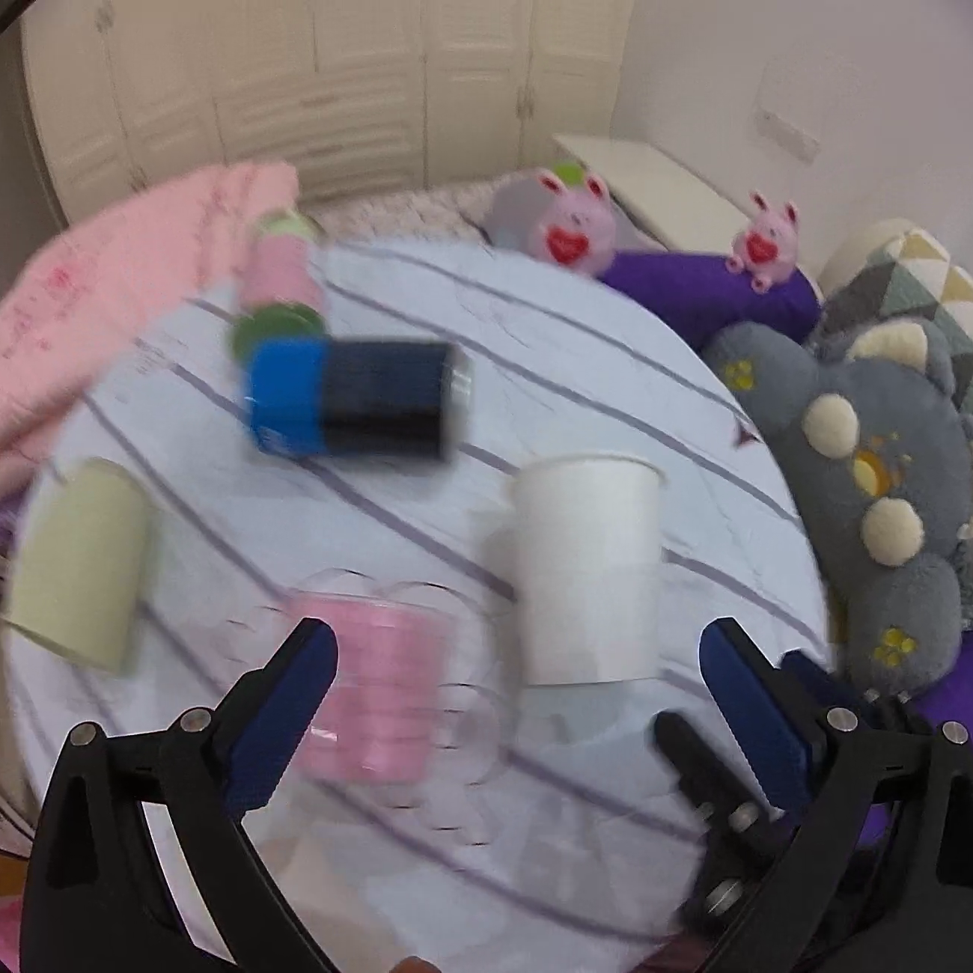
[request] If the arm must approach the white paper cup located at (590, 542) from the side without crossing over the pink cup located at (373, 724) in the image, should it come from the left or right? Format: JSON
[reply] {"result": "right"}
[request] If the pink cup located at (373, 724) tows the white paper cup located at (590, 542) behind it, which way is the pair heading in the image, right or left? Format: JSON
[reply] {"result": "left"}
